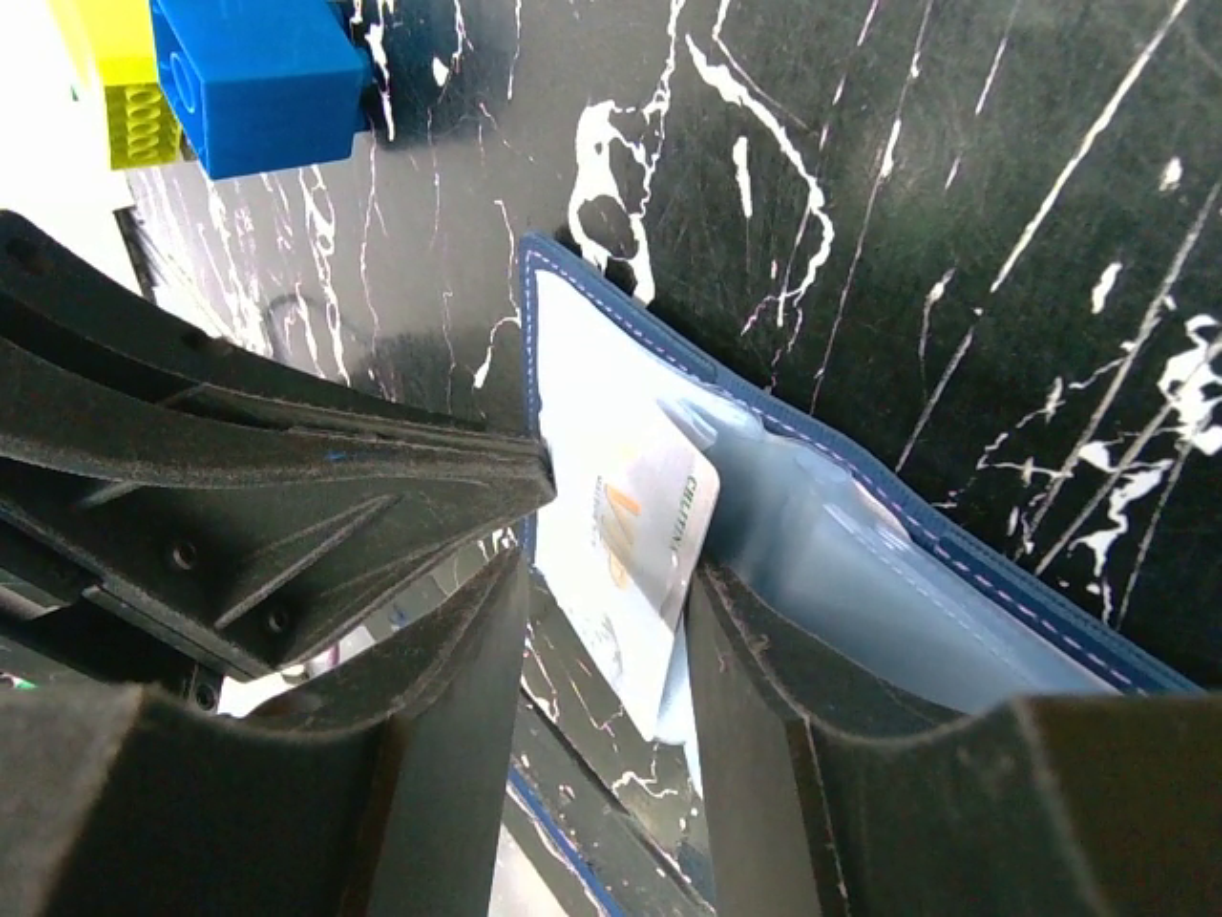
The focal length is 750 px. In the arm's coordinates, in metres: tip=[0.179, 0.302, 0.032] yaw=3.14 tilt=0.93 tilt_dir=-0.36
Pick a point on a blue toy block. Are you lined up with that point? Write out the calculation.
Blue toy block: at (264, 77)
Going straight down, the gripper lands at: (630, 552)
Error right in the image ~ -0.110 m
Error up in the image ~ 0.080 m
Image right, in the arm's axes = (cos(yaw), sin(yaw)) = (cos(3.14), sin(3.14)) = (-1.000, 0.002)
Image up, in the arm's axes = (-sin(yaw), cos(yaw)) = (-0.002, -1.000)
Move = error right * image right + error up * image up = -0.110 * (-1.000, 0.002) + 0.080 * (-0.002, -1.000) = (0.110, -0.080) m
New position = tip + move = (0.179, 0.302) + (0.110, -0.080) = (0.289, 0.222) m
Length of the move = sqrt(0.110**2 + (-0.080)**2) = 0.136 m
Lined up (within 0.02 m)? 0.136 >= 0.02, so no
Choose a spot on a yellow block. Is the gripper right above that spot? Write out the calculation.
Yellow block: at (107, 33)
Going straight down, the gripper lands at: (630, 552)
Error right in the image ~ -0.300 m
Error up in the image ~ 0.082 m
Image right, in the arm's axes = (cos(yaw), sin(yaw)) = (cos(3.14), sin(3.14)) = (-1.000, 0.002)
Image up, in the arm's axes = (-sin(yaw), cos(yaw)) = (-0.002, -1.000)
Move = error right * image right + error up * image up = -0.300 * (-1.000, 0.002) + 0.082 * (-0.002, -1.000) = (0.300, -0.083) m
New position = tip + move = (0.179, 0.302) + (0.300, -0.083) = (0.479, 0.219) m
Length of the move = sqrt(0.300**2 + (-0.083)**2) = 0.311 m
Lined up (within 0.02 m)? 0.311 >= 0.02, so no
